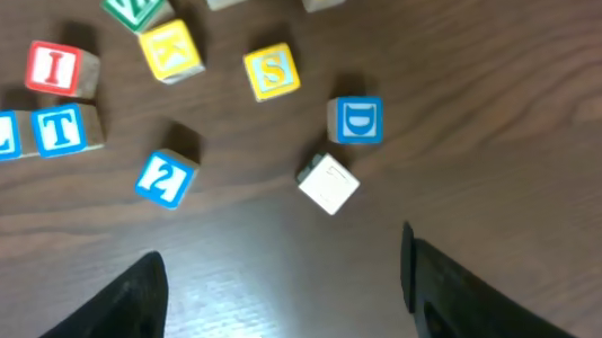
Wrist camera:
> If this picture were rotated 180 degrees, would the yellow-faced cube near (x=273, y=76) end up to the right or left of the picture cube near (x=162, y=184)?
Left.
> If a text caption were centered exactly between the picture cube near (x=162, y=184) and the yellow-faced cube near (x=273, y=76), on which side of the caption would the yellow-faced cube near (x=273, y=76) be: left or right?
Right.
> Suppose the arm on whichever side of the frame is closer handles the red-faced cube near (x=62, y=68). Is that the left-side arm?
Yes.
